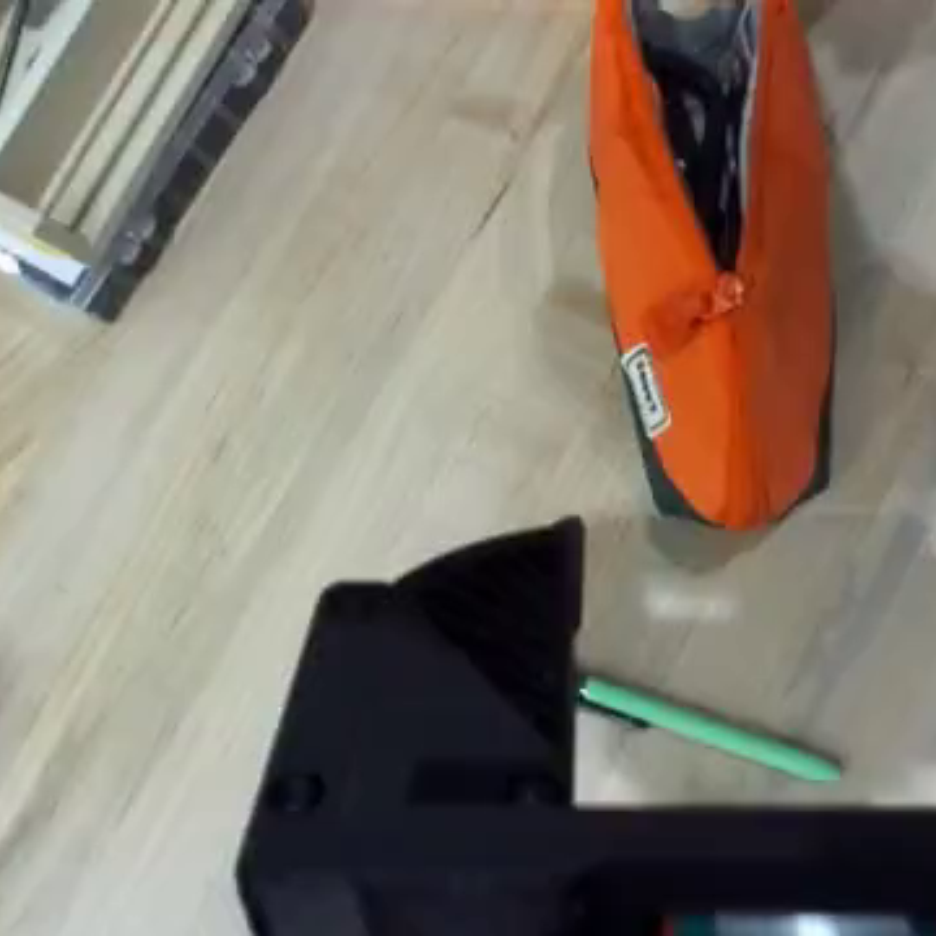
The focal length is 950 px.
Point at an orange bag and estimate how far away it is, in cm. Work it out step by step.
Location: (708, 144)
Edge pixels: (603, 266), (826, 259)
Apparent size = √((826 − 603)² + (266 − 259)²) = 223 px
Physical size ≈ 9.0 cm
Depth = focal length × physical size / apparent size = 950 × 9.0 / 223 = 38.3 cm
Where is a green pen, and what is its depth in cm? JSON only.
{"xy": [633, 705], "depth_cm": 41.4}
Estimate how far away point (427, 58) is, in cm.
48.0
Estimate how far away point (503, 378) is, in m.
0.449
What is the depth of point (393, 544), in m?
0.442
